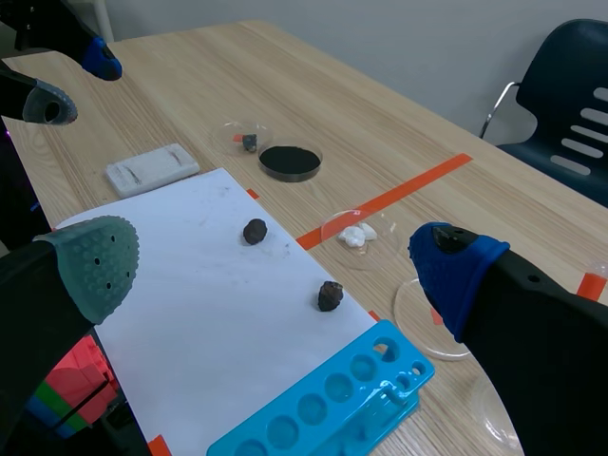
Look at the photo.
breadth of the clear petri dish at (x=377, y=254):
97 mm
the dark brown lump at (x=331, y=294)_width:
23 mm
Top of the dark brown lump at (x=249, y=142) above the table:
20 mm
